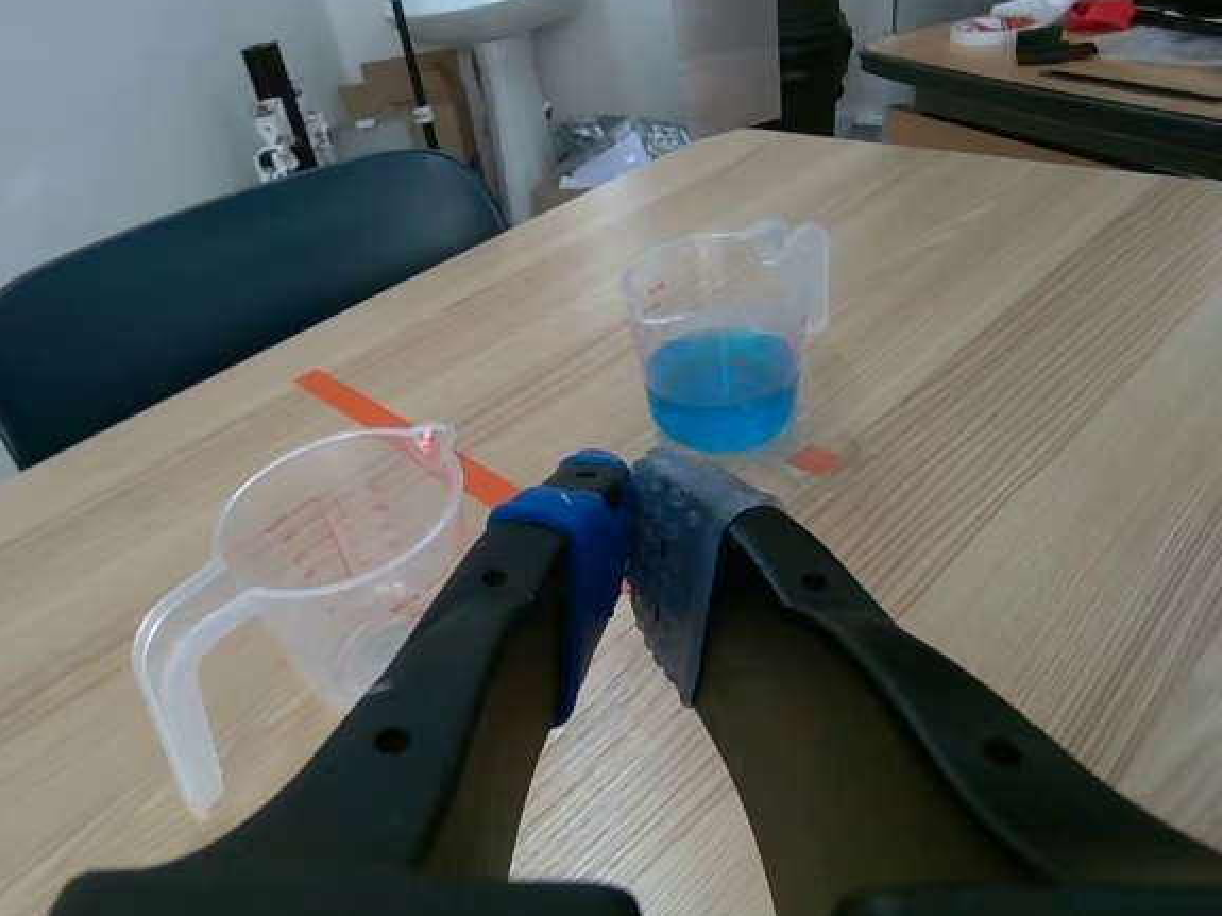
the blue solution how wide
Use a full sentence.
The breadth of the blue solution is about 7.2 cm.
Tell me the distance from the camera to the blue solution. Use a full sentence.
The blue solution sits 39.6 cm from the camera.
